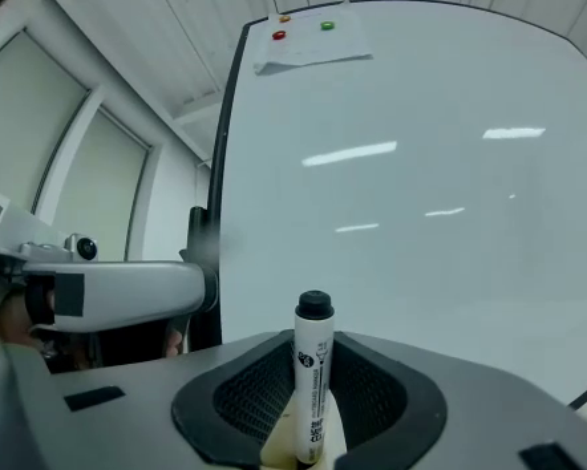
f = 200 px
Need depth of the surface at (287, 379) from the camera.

Estimated at 9.1 centimeters.

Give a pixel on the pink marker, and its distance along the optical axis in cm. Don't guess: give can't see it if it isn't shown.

can't see it

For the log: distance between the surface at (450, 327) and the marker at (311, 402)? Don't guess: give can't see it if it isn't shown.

Estimated: 13.4 centimeters.

